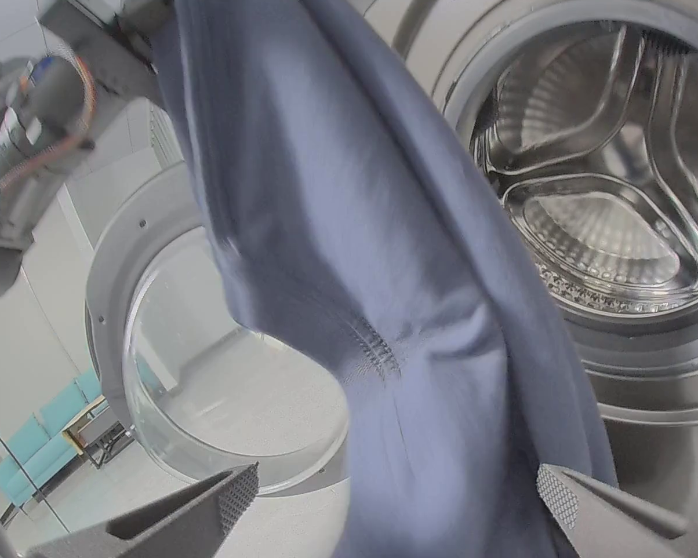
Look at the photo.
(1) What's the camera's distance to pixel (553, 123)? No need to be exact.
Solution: 40 centimetres
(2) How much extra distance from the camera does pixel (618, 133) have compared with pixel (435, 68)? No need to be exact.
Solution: 8 centimetres
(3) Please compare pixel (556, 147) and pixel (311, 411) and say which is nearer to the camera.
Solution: Pixel (311, 411)
